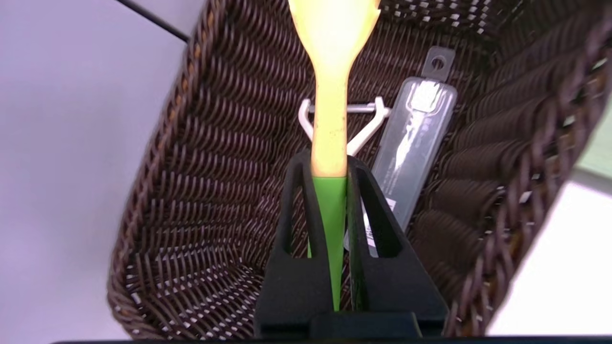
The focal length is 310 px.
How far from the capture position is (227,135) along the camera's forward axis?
21.7cm

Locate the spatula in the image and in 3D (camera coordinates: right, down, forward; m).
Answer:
(330, 129), at (0.010, -0.018, 0.121)

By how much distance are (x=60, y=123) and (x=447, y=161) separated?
0.735 feet

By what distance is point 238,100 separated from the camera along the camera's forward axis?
214 millimetres

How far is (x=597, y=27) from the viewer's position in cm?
11.3

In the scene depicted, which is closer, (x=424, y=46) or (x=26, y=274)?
(x=26, y=274)

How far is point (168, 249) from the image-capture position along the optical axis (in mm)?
216

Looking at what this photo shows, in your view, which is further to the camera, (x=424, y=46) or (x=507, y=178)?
(x=424, y=46)

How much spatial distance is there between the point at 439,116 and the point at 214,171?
15.8 cm

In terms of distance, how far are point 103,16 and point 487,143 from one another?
8.08 inches

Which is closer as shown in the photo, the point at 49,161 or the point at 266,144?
the point at 49,161

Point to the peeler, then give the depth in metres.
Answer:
(372,131), 0.222 metres

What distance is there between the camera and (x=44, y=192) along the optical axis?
165 millimetres

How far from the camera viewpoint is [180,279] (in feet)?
0.717

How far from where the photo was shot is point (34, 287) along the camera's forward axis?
0.181 m

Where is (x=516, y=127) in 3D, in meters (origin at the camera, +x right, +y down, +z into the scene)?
(0.094, -0.021, 0.135)

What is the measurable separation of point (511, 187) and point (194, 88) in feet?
0.559

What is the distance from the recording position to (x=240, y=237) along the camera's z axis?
10.62 inches

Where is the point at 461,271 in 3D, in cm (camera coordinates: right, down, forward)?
(6.8, 4.3, 13.3)
